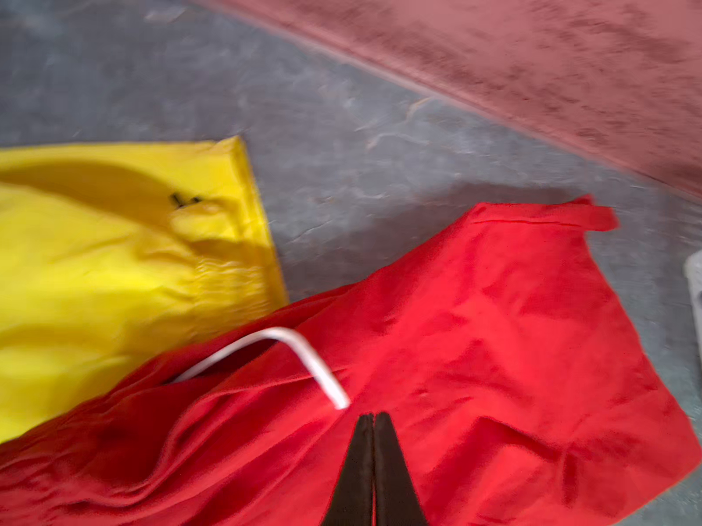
Compare the spot at pixel column 451, row 197 with the spot at pixel column 130, row 328: which one is closer to the camera? -> The spot at pixel column 130, row 328
Compare the spot at pixel column 262, row 297 with the spot at pixel column 79, row 79: which one is closer to the camera? -> The spot at pixel column 262, row 297
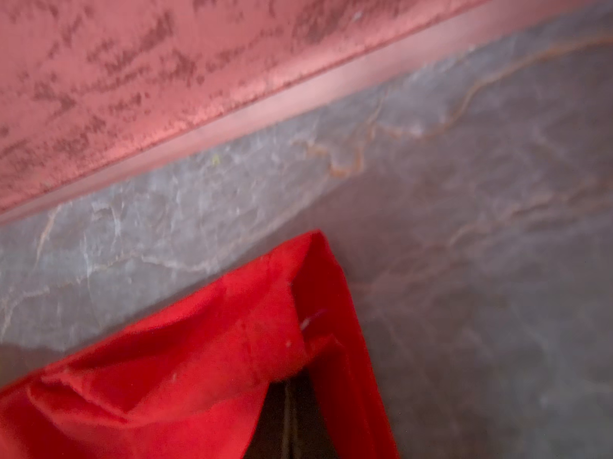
Compare the spot at pixel column 369, row 239 with the spot at pixel column 109, row 186: which one is closer to the camera? -> The spot at pixel column 369, row 239
Compare the spot at pixel column 589, row 201 with the spot at pixel column 466, row 23: which one is closer to the camera? -> The spot at pixel column 589, row 201
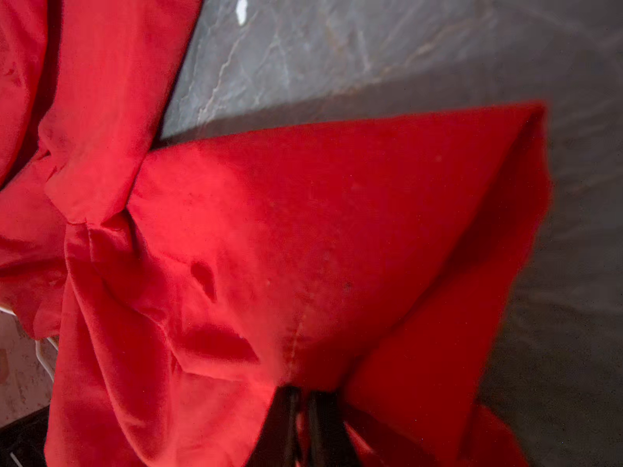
Compare the spot at pixel column 46, row 27 with the spot at pixel column 293, row 391: which one is closer to the camera? -> The spot at pixel column 293, row 391
Compare the spot at pixel column 70, row 216 with the spot at pixel column 436, row 311: which one is closer to the camera? -> The spot at pixel column 436, row 311
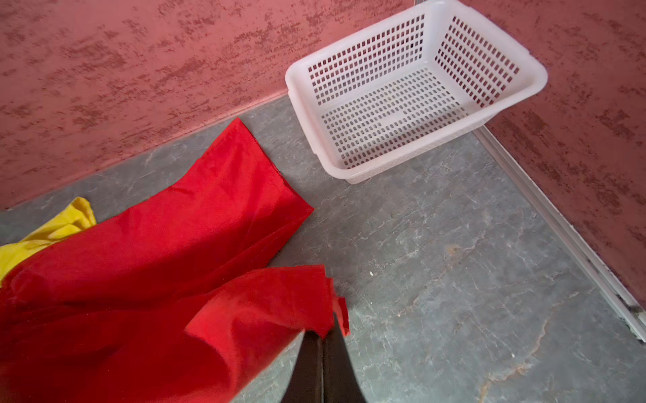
Compare the spot at pixel column 244, row 75 with the spot at pixel column 254, row 239: which one is closer to the camera? -> The spot at pixel column 254, row 239
Compare the spot at pixel column 70, row 115 with the spot at pixel column 424, row 347: which one is closer to the camera? -> The spot at pixel column 424, row 347
